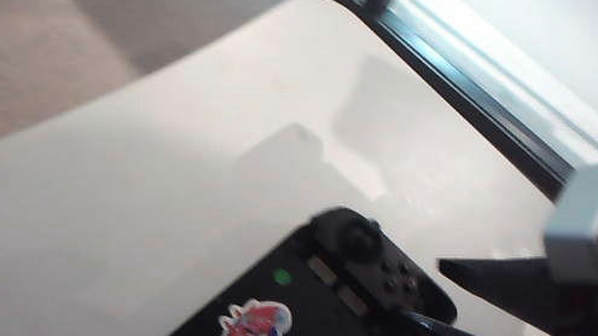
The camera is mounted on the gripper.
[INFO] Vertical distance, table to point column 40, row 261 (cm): 0.0
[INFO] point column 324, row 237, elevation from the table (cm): 3.8
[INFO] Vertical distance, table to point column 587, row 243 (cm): 16.7
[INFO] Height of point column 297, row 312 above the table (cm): 2.9
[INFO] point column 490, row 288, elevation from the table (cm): 6.7
